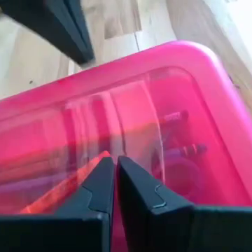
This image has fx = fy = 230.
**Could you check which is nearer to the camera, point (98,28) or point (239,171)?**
point (239,171)

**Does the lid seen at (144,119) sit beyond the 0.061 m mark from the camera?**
yep

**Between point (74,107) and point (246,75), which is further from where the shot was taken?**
point (246,75)

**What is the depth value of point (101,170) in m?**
0.086 m

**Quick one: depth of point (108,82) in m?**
0.148 m

